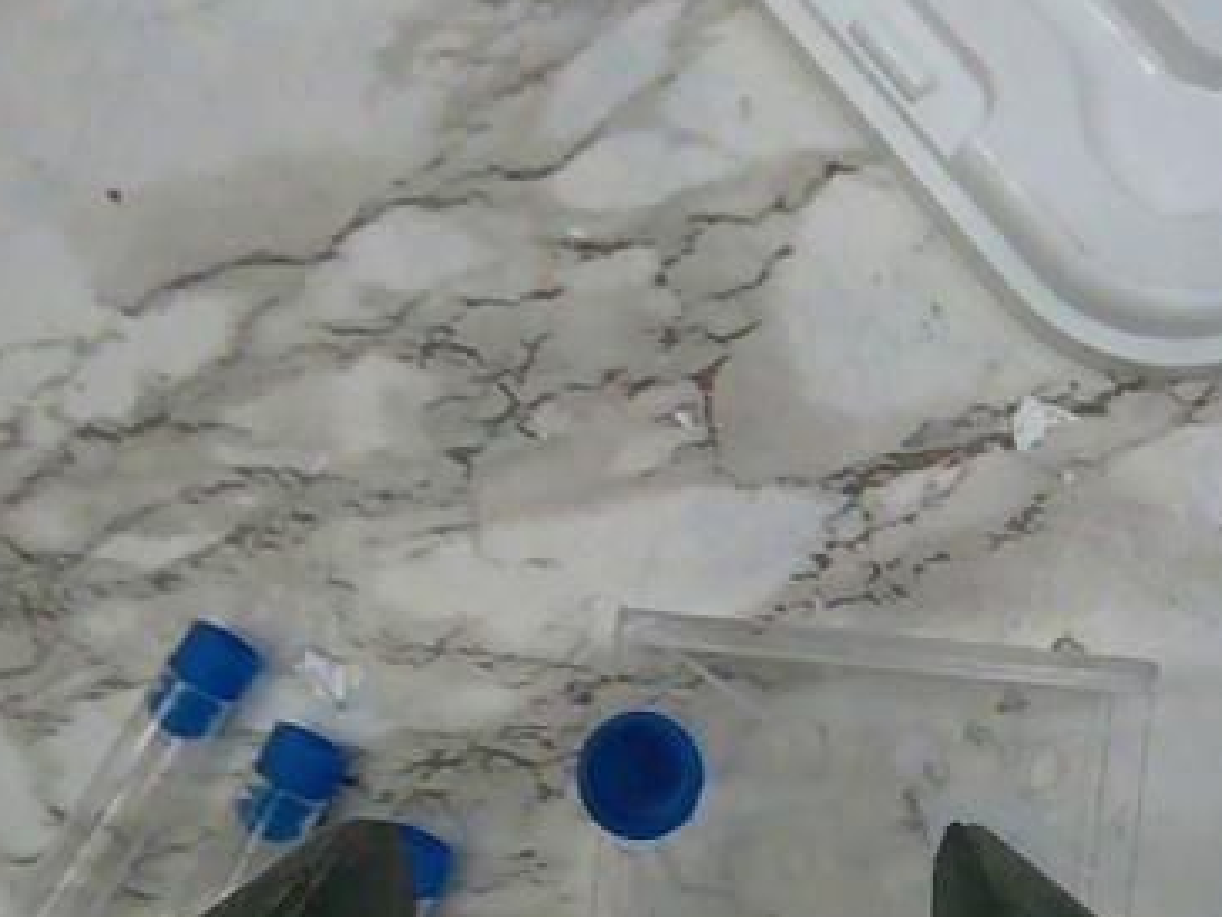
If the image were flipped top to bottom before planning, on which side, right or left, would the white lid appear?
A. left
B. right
B.

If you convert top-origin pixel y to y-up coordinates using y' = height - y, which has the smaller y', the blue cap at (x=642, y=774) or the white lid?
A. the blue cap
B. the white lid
A.

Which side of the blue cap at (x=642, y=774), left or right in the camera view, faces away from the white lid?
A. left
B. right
A.

